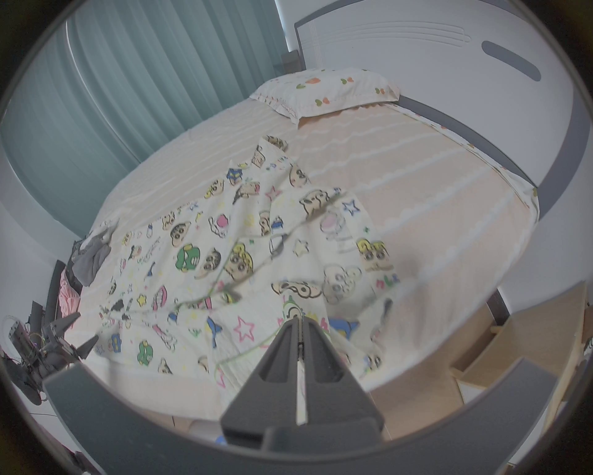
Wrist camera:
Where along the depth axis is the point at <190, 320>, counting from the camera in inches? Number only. 6.0
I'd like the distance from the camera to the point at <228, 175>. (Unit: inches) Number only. 11.7
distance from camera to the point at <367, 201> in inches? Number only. 8.7
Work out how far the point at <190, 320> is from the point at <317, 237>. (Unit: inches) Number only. 7.4
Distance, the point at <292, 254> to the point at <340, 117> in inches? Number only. 17.2
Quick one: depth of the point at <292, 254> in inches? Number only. 7.5
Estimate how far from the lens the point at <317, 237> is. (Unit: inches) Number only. 8.1
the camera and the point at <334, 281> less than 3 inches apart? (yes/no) no
